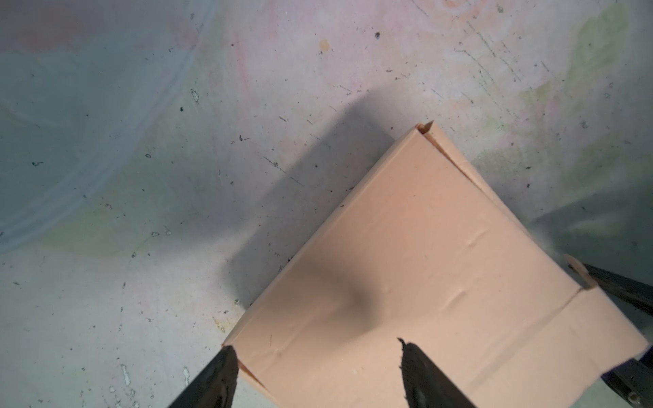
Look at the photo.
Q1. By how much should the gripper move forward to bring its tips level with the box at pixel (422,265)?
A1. 23 millimeters

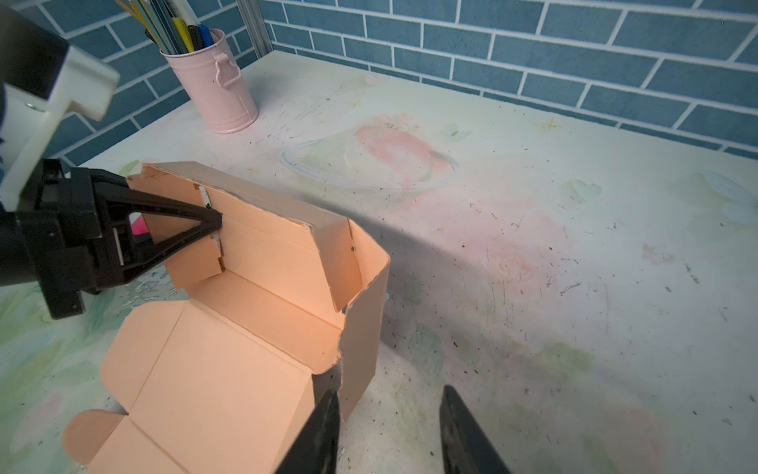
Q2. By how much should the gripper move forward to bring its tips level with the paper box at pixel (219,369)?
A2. 79 millimeters

